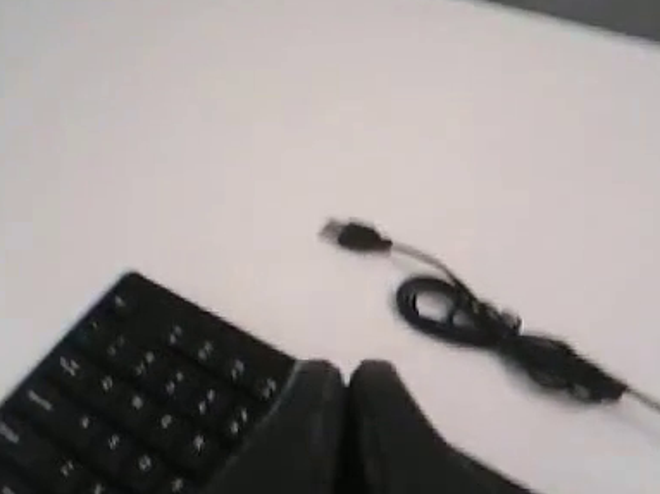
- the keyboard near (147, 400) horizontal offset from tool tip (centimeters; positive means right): -8.4
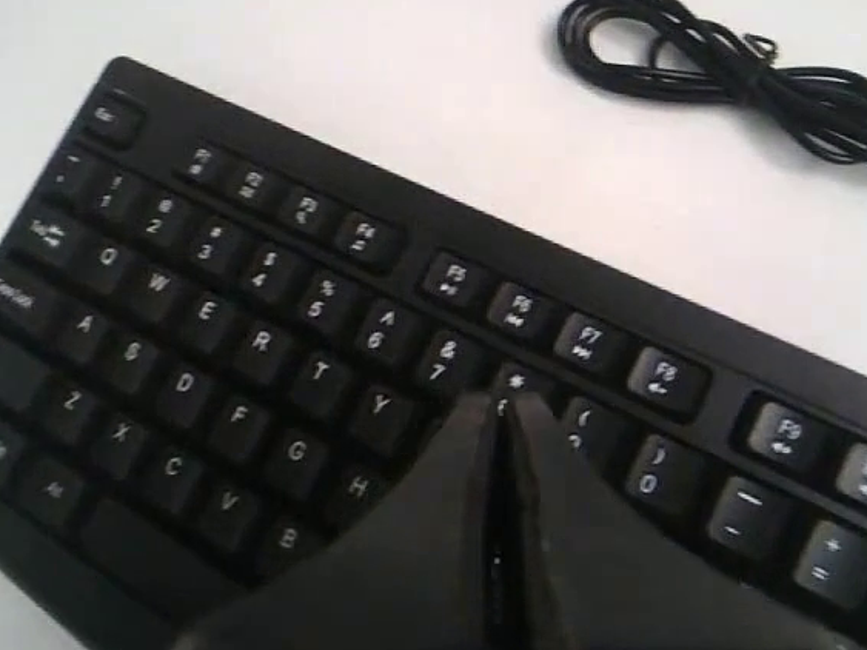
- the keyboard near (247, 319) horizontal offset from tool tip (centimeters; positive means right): -6.6
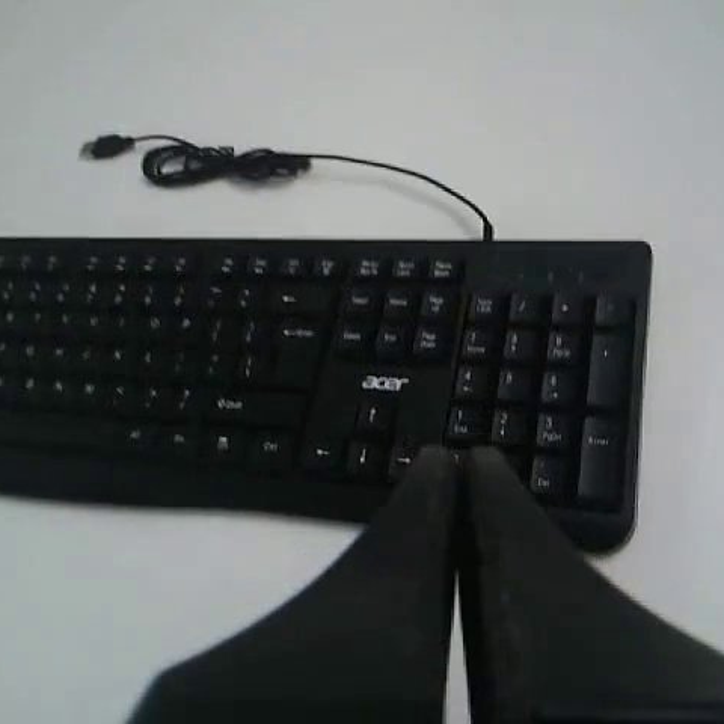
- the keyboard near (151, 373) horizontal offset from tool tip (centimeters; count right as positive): -14.8
